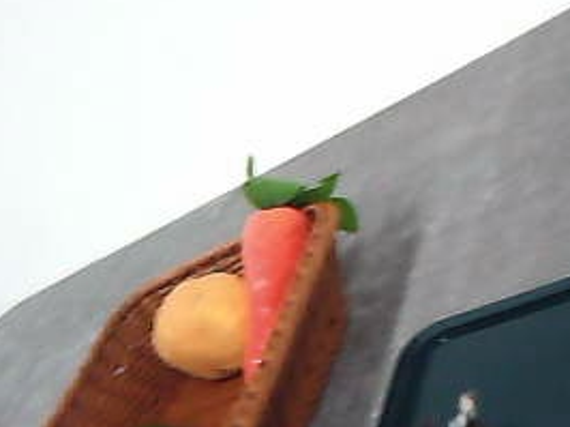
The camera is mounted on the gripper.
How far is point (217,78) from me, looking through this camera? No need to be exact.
The depth is 85 centimeters.

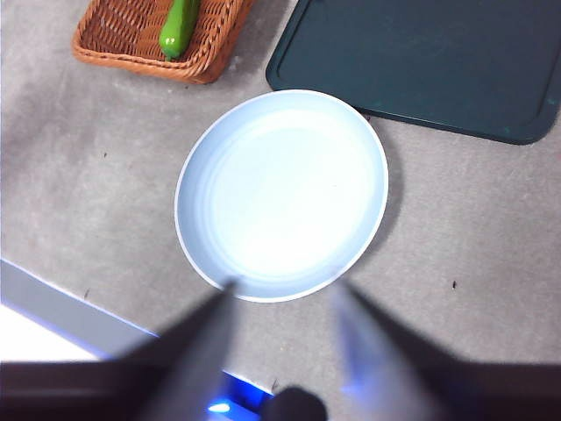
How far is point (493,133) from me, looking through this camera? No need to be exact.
The depth is 32 centimeters.

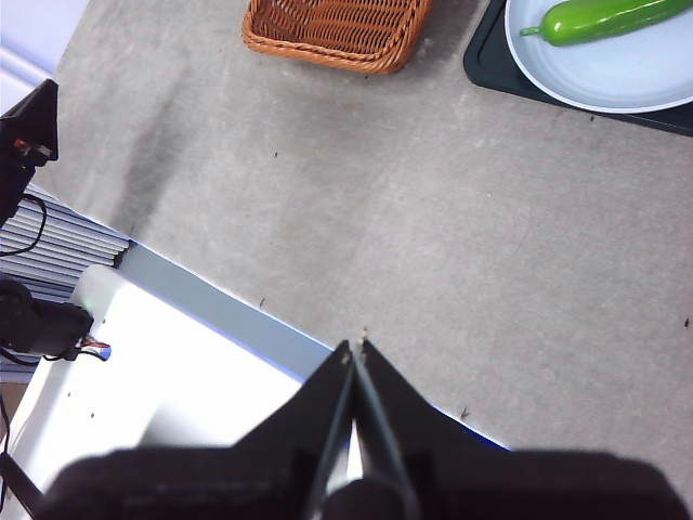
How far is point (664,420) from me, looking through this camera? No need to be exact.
The depth is 32 centimeters.

